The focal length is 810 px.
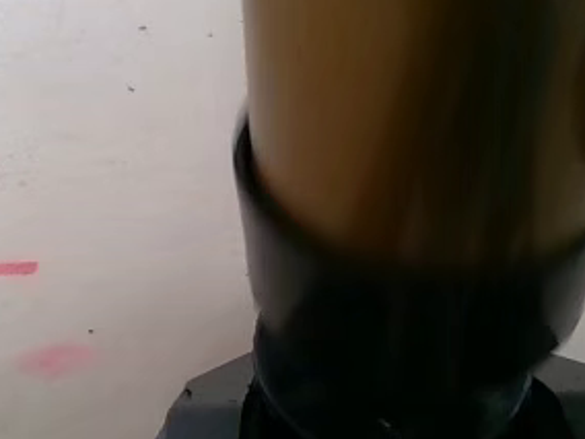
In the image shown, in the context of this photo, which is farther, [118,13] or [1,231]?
[118,13]

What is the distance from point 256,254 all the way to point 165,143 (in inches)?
3.00

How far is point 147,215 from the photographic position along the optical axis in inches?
5.01

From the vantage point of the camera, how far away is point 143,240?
0.404 feet

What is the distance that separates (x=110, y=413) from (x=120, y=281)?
2.3 centimetres

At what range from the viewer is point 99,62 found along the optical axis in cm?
15.8

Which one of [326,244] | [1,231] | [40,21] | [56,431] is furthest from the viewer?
[40,21]

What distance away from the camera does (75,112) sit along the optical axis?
0.479 feet

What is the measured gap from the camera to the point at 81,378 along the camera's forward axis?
0.339ft

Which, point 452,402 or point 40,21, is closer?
point 452,402

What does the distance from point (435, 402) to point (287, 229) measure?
2.0 centimetres

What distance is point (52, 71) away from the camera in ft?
0.508

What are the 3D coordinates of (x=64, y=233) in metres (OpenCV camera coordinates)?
(-0.034, 0.002, 0.123)

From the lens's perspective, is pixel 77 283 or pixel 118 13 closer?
pixel 77 283

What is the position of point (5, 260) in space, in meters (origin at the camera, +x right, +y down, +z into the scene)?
(-0.042, 0.006, 0.119)

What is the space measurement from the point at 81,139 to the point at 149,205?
0.021 metres

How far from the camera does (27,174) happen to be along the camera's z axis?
0.134 m

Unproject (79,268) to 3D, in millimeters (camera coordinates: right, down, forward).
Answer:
(-31, 7, 118)

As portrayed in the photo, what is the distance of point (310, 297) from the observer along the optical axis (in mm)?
64

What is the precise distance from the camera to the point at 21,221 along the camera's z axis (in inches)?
4.94

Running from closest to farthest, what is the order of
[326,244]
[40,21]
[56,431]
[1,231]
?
[326,244] < [56,431] < [1,231] < [40,21]

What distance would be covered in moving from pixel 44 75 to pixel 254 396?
96 millimetres
